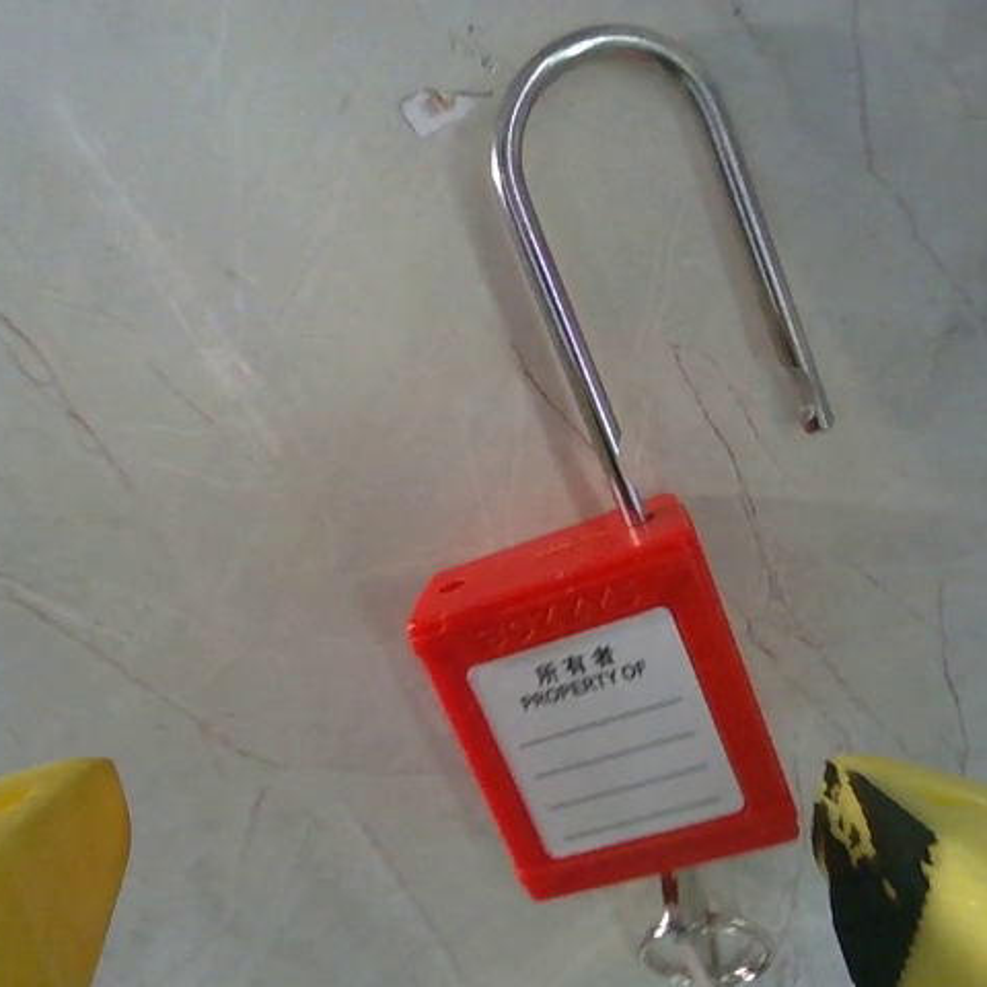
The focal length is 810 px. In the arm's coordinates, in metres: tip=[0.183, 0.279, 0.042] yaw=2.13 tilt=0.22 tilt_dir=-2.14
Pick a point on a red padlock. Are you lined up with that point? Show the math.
Red padlock: at (576, 648)
Spot straight below the gripper: (478, 730)
Offset right in the image: about 0.012 m
Offset up in the image: about 0.012 m
Image right, in the arm's axes = (cos(yaw), sin(yaw)) = (cos(2.13), sin(2.13)) = (-0.531, 0.848)
Image up, in the arm's axes = (-sin(yaw), cos(yaw)) = (-0.848, -0.531)
Move = offset right * image right + offset up * image up = 0.012 * (-0.531, 0.848) + 0.012 * (-0.848, -0.531) = (-0.017, 0.004) m
Goal = tip + move = (0.183, 0.279) + (-0.017, 0.004) = (0.166, 0.283) m
Length of the move = sqrt((-0.017)^2 + 0.004^2) = 0.017 m
Lined up (within 0.02 m)? 0.017 < 0.02, so yes
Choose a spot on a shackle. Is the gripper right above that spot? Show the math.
Shackle: at (595, 42)
Spot straight below the gripper: (478, 730)
Offset right in the image: about 0.014 m
Offset up in the image: about 0.087 m
Image right, in the arm's axes = (cos(yaw), sin(yaw)) = (cos(2.13), sin(2.13)) = (-0.531, 0.848)
Image up, in the arm's axes = (-sin(yaw), cos(yaw)) = (-0.848, -0.531)
Move = offset right * image right + offset up * image up = 0.014 * (-0.531, 0.848) + 0.087 * (-0.848, -0.531) = (-0.081, -0.034) m
Goal = tip + move = (0.183, 0.279) + (-0.081, -0.034) = (0.102, 0.245) m
Length of the move = sqrt((-0.081)^2 + (-0.034)^2) = 0.088 m
Lined up (within 0.02 m)? 0.088 >= 0.02, so no
